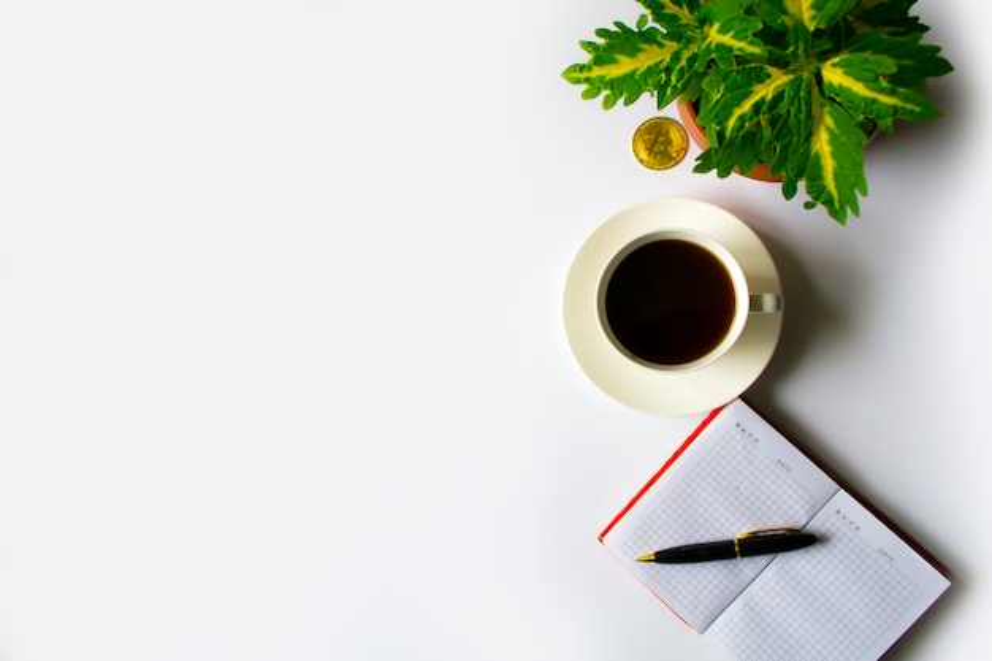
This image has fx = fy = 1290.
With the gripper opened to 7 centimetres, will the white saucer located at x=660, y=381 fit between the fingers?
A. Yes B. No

B.

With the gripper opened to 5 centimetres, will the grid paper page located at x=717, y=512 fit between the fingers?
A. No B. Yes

A.

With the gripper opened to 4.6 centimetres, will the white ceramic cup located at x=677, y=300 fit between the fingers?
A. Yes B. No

B.

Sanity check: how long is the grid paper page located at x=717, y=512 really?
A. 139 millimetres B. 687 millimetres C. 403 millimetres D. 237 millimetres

A.

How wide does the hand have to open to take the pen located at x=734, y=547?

12 millimetres

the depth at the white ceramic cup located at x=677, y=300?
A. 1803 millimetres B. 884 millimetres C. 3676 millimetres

B.

